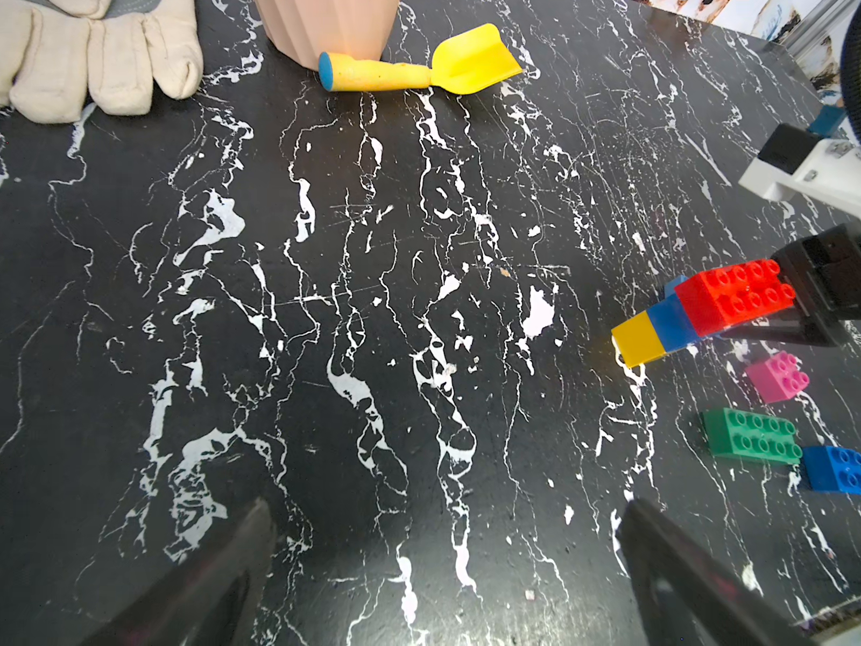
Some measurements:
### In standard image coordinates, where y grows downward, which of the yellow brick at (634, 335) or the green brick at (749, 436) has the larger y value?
The green brick

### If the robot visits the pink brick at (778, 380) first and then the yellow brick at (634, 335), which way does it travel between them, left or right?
Left

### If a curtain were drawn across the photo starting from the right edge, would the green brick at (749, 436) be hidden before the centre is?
Yes

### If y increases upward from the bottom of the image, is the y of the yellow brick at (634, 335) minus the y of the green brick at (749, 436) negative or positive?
Positive

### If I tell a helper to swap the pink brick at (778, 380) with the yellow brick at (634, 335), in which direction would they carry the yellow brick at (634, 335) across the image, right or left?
Right

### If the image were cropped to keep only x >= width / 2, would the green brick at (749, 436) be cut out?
No

